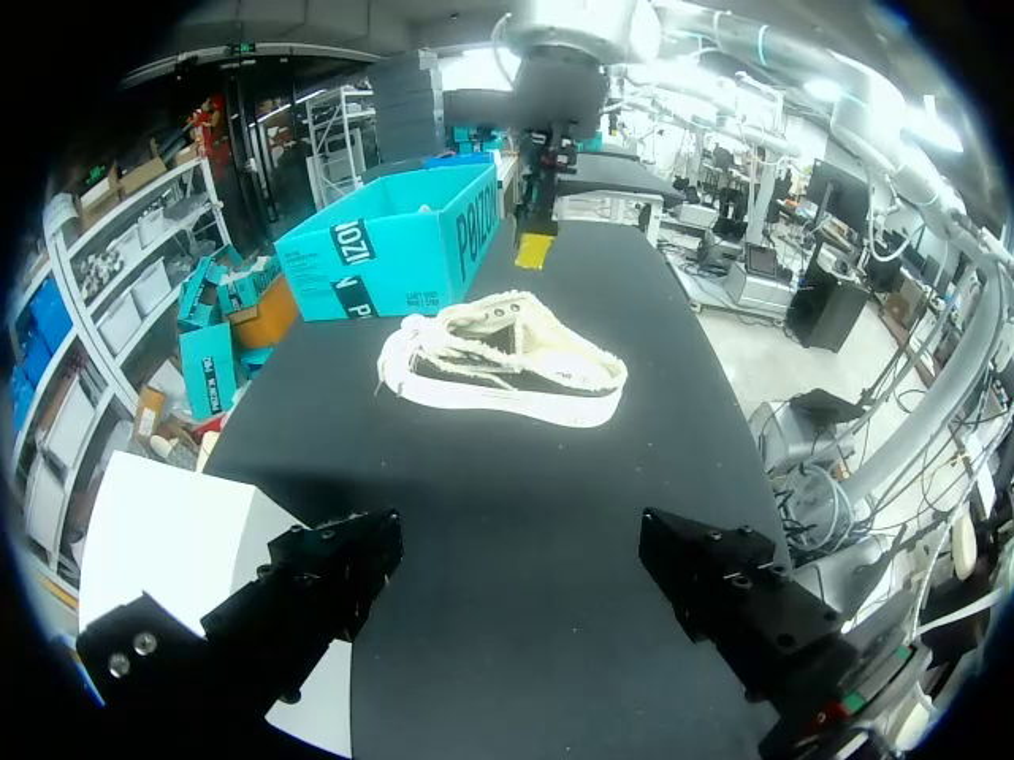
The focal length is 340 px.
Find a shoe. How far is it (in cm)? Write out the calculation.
Pixel: (504, 331)
Edges: (496, 409), (513, 292)
Size in pixels = √((513 - 496)² + (409 - 292)²) = 118 px
True size ≈ 11.8 cm
Depth = focal length × true size / size in pixels = 340 × 11.8 / 118 = 34.0 cm
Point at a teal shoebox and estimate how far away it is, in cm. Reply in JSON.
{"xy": [396, 249], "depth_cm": 38.9}
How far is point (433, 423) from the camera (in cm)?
33.7
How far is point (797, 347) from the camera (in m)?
1.533
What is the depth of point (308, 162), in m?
2.330
